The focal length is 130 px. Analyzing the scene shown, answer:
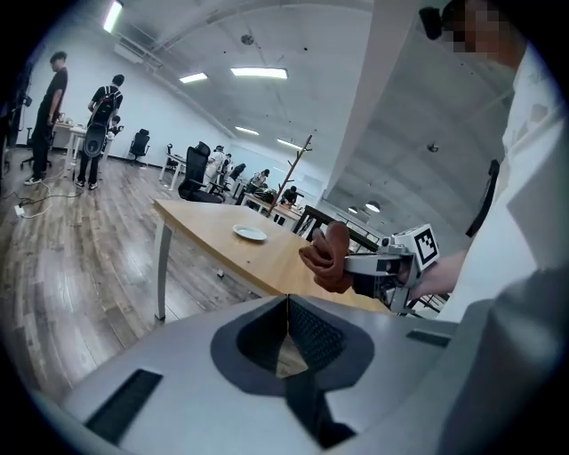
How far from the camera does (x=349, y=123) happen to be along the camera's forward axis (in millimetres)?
1268

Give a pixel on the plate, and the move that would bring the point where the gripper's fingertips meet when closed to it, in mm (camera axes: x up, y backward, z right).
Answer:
(249,234), offset (24, -478, -170)

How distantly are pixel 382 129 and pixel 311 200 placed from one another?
11.848 ft

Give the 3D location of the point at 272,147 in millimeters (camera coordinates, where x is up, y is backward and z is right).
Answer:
(3572, -5465, -583)

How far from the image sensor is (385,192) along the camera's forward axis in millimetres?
4374

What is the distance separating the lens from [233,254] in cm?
38.3

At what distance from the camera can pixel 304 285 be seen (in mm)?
412

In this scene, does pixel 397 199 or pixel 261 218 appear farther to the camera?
pixel 397 199

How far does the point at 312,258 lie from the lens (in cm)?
18.8

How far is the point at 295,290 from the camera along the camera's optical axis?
0.368 meters

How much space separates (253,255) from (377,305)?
60.4 cm

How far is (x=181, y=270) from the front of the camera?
105.8 cm

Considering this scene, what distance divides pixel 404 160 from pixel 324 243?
4.444 m

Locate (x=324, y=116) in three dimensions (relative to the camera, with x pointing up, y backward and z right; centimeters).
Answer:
(327.2, -320.6, 115.9)

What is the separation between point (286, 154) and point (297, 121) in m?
1.594

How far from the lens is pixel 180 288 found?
0.888 meters

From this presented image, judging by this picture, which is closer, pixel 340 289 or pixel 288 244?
pixel 340 289

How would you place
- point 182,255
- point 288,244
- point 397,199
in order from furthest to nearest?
point 397,199 > point 182,255 > point 288,244
